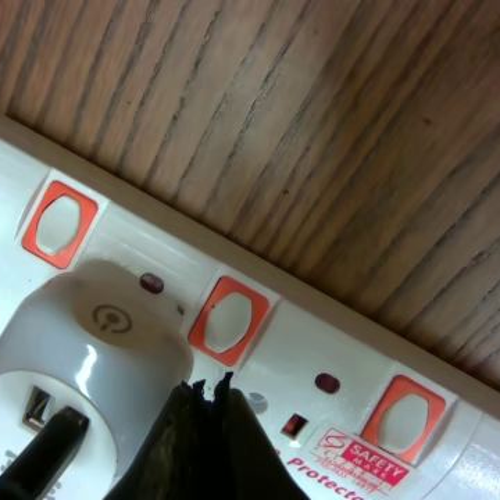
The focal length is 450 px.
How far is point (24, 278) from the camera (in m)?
0.130
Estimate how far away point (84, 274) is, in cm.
11.8
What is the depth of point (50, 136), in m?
0.142
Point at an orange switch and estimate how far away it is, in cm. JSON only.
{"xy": [409, 411], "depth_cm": 12.0}
